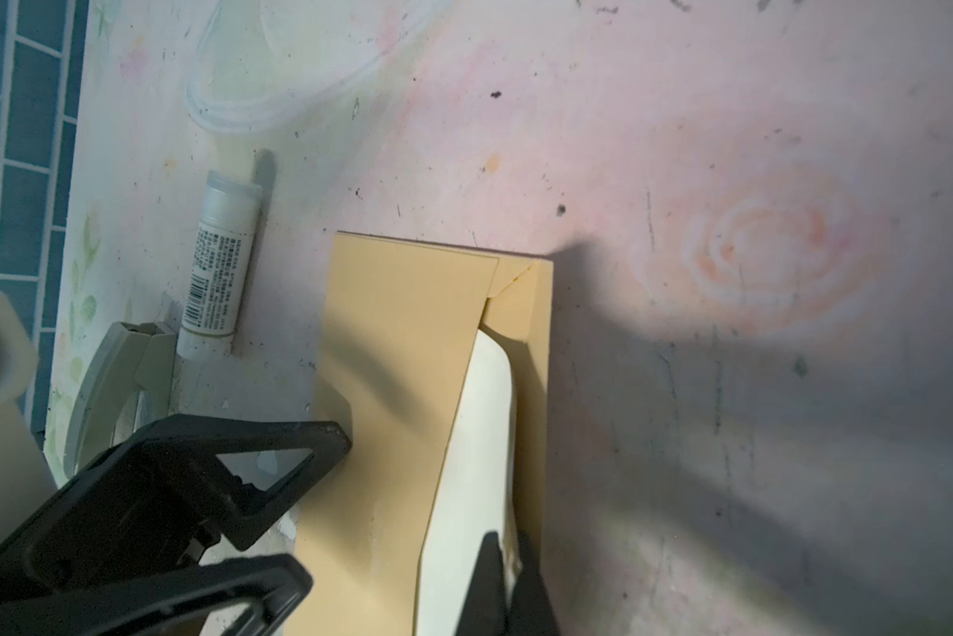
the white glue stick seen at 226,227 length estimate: 93 millimeters.
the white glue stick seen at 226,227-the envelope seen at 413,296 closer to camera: The envelope.
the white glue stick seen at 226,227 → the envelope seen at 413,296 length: 127 millimeters.
